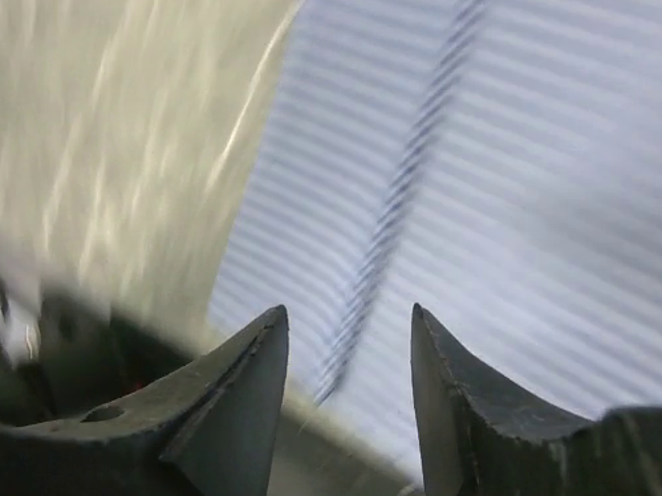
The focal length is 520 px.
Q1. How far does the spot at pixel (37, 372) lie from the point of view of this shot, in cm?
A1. 35.1

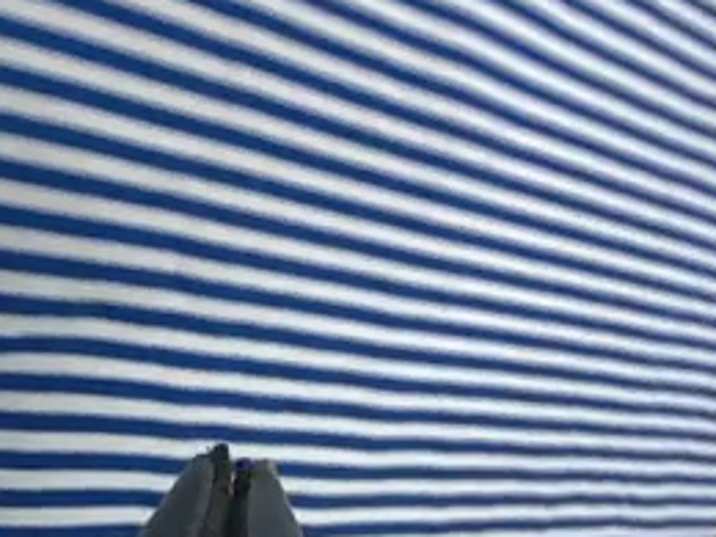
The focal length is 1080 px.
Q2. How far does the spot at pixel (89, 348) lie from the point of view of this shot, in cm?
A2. 25.6

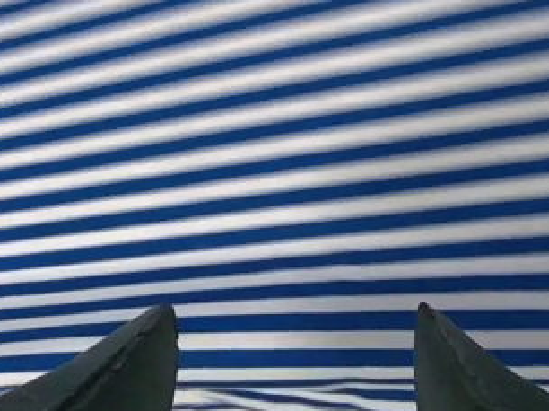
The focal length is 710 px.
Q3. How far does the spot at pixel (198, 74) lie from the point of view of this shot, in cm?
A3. 20.1

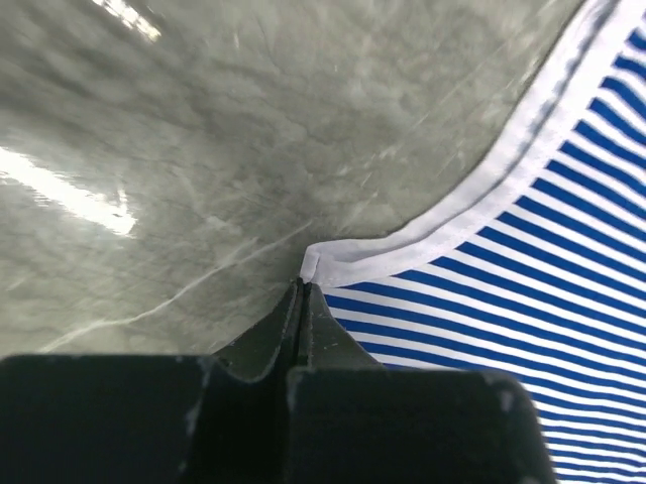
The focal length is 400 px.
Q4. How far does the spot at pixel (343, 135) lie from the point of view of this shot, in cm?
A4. 14.6

